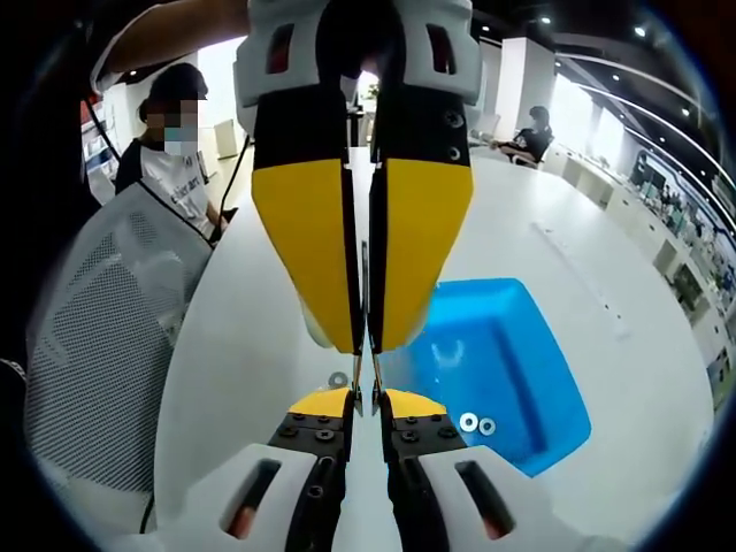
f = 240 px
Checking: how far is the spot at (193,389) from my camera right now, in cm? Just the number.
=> 16.4
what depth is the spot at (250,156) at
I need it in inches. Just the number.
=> 121.0
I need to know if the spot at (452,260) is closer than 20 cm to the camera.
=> no
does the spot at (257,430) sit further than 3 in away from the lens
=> yes
